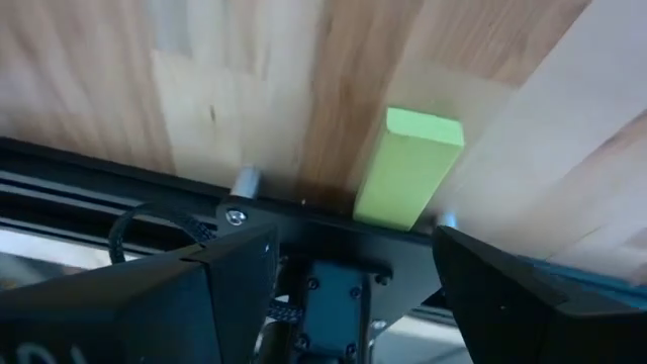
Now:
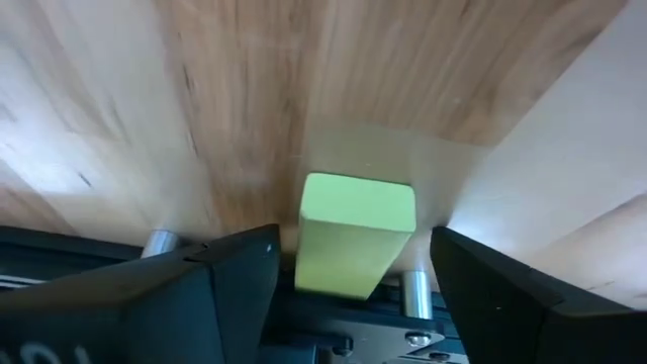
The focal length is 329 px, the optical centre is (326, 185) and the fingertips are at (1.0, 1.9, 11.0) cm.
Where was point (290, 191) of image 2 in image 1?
[369, 124]
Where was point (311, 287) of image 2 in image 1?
[369, 214]
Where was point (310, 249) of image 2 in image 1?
[379, 170]
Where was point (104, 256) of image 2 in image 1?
[199, 193]
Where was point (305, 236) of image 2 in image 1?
[380, 154]
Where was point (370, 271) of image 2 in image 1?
[417, 198]
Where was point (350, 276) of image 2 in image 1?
[400, 203]
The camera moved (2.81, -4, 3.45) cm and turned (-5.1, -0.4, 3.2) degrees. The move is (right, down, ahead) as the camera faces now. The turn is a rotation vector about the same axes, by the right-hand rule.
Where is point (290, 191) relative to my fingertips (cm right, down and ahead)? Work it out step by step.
Same point in image 1: (369, 124)
Lens distortion: small
With the camera's turn undone = (369, 124) rotated by (5.1, 0.4, -3.2) degrees = (368, 91)
Disparity in y = 91 − 191 = -100 px
Pixels from centre = 91 − 185 = -94 px
Depth = (focal length × move down − pixels from centre × move ahead) ÷ disparity = (329 × (-4) − (-94) × 3.45) ÷ (-100) = (-1316 − (-324.3)) ÷ (-100) = -991.7 ÷ (-100) = 9.9 cm
Right of the camera = (x − centre x) × depth ÷ focal length = (290 − 326) × 9.9 ÷ 329 = -1.1 cm
Down from the camera = (y − centre y) × depth ÷ focal length = (191 − 185) × 9.9 ÷ 329 = 0.2 cm
Offset = (right, down, depth) − fingertips = (-1.1, 0.2, 9.9) − (1.0, 1.9, 11.0) = (-2.1, -1.7, -1.1) cm
If I closed now, would that point be between the fingertips? no
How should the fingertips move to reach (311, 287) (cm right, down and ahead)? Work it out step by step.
Same point in image 1: (369, 214)
Lens distortion: small
With the camera's turn undone = (369, 214) rotated by (5.1, 0.4, -3.2) degrees = (372, 182)
Disparity in y = 182 − 287 = -105 px
Pixels from centre = 182 − 185 = -3 px
Depth = (focal length × move down − pixels from centre × move ahead) ÷ disparity = (329 × (-4) − (-3) × 3.45) ÷ (-105) = (-1316 − (-10.35)) ÷ (-105) = -1305.65 ÷ (-105) = 12.4 cm
Right of the camera = (x − centre x) × depth ÷ focal length = (311 − 326) × 12.4 ÷ 329 = -0.6 cm
Down from the camera = (y − centre y) × depth ÷ focal length = (287 − 185) × 12.4 ÷ 329 = 3.8 cm
Offset = (right, down, depth) − fingertips = (-0.6, 3.8, 12.4) − (1.0, 1.9, 11.0) = (-1.6, 1.9, 1.4) cm
If I closed now, would that point be between the fingertips? no
